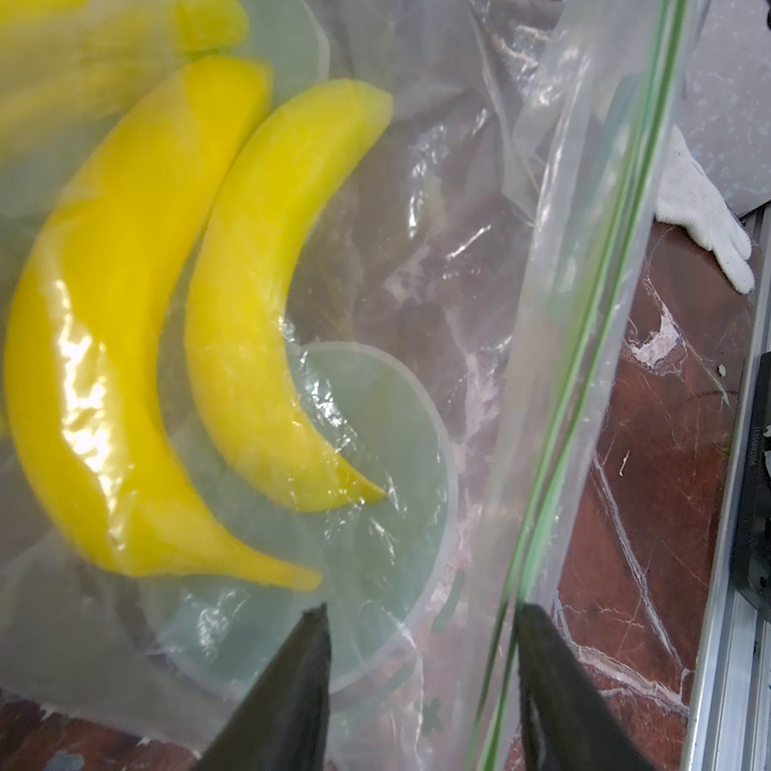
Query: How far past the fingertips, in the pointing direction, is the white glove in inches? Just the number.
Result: 12.4
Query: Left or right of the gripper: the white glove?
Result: right
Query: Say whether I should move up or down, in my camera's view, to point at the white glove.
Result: up
